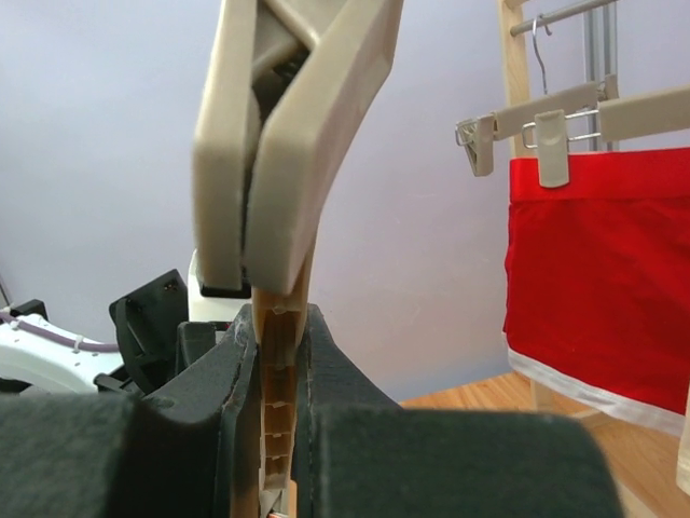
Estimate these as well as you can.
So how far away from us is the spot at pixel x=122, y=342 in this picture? 363mm
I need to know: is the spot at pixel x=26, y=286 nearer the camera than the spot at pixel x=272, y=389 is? no
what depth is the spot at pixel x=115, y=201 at 698mm
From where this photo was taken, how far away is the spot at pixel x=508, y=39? 526mm
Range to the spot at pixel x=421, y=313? 844mm
